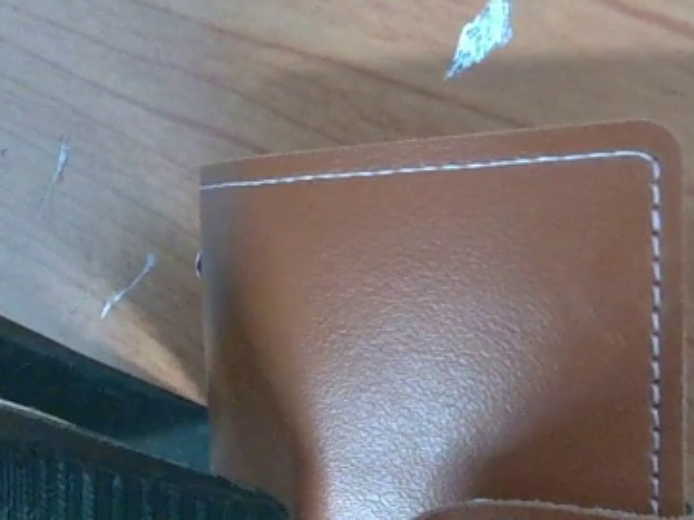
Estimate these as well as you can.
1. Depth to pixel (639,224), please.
About 3.3 inches
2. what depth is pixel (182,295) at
About 5.8 inches
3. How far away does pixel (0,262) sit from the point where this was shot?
About 7.0 inches
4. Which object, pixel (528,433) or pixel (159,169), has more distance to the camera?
Pixel (159,169)
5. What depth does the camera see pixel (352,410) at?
About 4.1 inches
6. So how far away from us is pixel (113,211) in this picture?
About 6.1 inches
